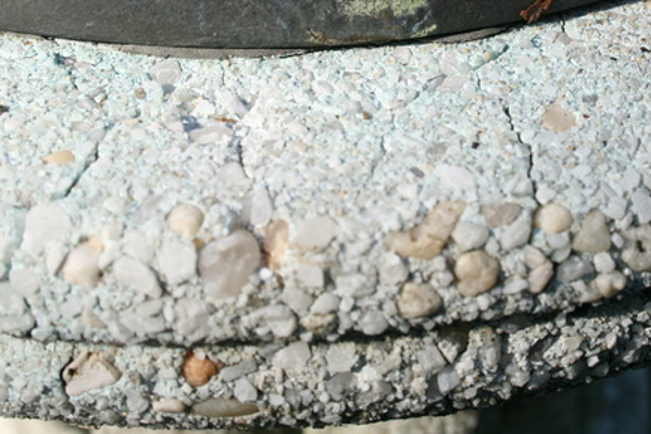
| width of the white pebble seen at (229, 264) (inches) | 0.4 |
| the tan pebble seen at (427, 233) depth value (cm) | 31.3 |
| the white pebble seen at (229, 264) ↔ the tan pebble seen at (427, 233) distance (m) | 0.037 |
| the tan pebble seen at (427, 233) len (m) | 0.015 |
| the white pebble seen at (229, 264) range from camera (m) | 0.309 |
